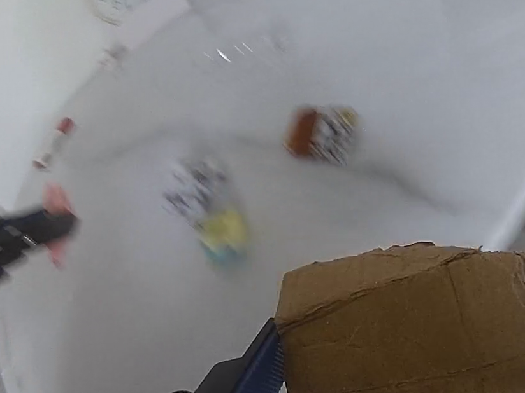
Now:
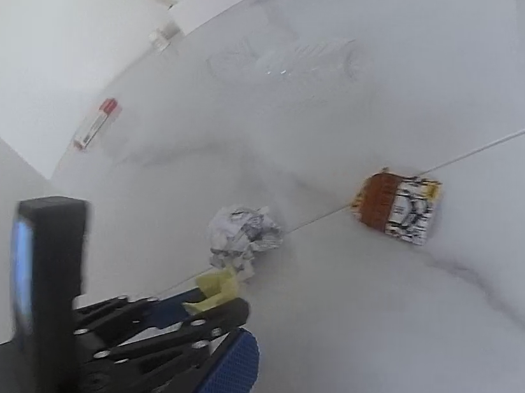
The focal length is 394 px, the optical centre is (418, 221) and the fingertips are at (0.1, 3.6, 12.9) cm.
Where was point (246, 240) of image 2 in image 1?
[195, 182]
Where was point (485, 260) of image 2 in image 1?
[402, 165]
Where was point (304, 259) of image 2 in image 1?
[244, 188]
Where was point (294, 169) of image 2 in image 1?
[234, 129]
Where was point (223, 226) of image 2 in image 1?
[172, 168]
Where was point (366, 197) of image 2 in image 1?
[294, 131]
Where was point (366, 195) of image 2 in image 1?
[294, 129]
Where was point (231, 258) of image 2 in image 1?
[185, 203]
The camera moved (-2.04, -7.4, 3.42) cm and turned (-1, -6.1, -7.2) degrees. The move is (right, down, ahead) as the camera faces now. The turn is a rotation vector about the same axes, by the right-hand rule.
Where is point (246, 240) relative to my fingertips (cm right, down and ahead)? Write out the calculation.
Match in image 1: (195, 182)
Lens distortion: too large to triangulate
Estimated depth ≈ 27.9 cm
Right of the camera ≈ -13.0 cm
Down from the camera ≈ 1.4 cm
From the fingertips = (right, down, depth) - fingertips = (-13.0, 1.4, 27.9) - (0.1, 3.6, 12.9) = (-13.1, -2.2, 15.0) cm
Between the fingers? no
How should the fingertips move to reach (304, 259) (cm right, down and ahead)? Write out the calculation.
Match in image 1: (244, 188)
Lens distortion: large, but it mostly cancels out here
With the camera's turn undone = (244, 188) rotated by (1, 6.1, 7.2) degrees = (297, 164)
Shift in y = 164 - 259 = -95 px
Pixels from centre = 164 - 221 = -57 px
Depth = (focal length * move down - pixels from centre * move ahead) / shift = (394 * (-7.4) - (-57) * 3.42) / (-95) = (-2915.6 - (-194.94)) / (-95) = -2720.66 / (-95) = 28.6 cm
Right of the camera ≈ -8.6 cm
Down from the camera ≈ 2.9 cm
From the fingertips = (right, down, depth) - fingertips = (-8.6, 2.9, 28.6) - (0.1, 3.6, 12.9) = (-8.7, -0.7, 15.7) cm
Between the fingers? no
